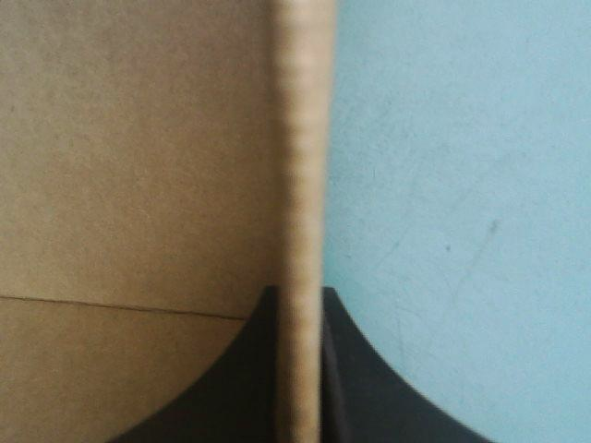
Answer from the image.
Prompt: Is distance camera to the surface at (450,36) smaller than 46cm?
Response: yes

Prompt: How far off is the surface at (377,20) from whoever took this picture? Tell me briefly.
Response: About 36.1cm from the camera.

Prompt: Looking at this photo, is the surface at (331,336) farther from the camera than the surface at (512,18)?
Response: no

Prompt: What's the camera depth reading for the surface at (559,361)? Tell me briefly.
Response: About 33.0cm.

